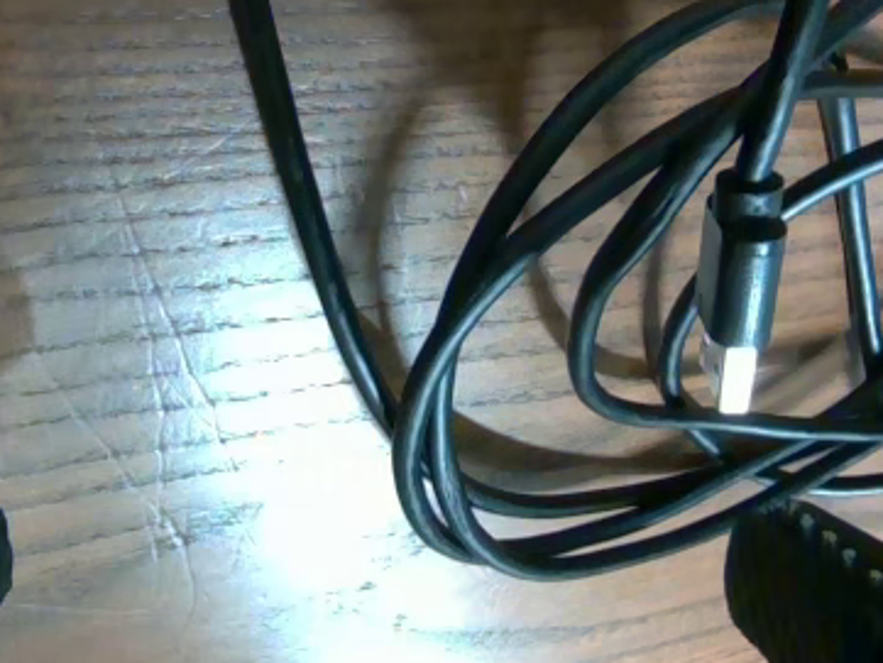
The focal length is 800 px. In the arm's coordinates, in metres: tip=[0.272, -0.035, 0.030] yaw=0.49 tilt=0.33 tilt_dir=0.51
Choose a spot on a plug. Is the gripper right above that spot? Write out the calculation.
Plug: at (744, 228)
Going straight down, the gripper lands at: (283, 361)
Offset right in the picture ~ 0.050 m
Offset up in the picture ~ 0.034 m
Picture right, in the arm's axes = (cos(yaw), sin(yaw)) = (cos(0.49), sin(0.49)) = (0.882, 0.471)
Picture up, in the arm's axes = (-sin(yaw), cos(yaw)) = (-0.471, 0.882)
Move = offset right * picture right + offset up * picture up = 0.050 * (0.882, 0.471) + 0.034 * (-0.471, 0.882) = (0.028, 0.054) m
New position = tip + move = (0.272, -0.035) + (0.028, 0.054) = (0.300, 0.019) m
Distance to move = sqrt(0.028**2 + 0.054**2) = 0.061 m
Lined up (within 0.02 m)? 0.061 >= 0.02, so no
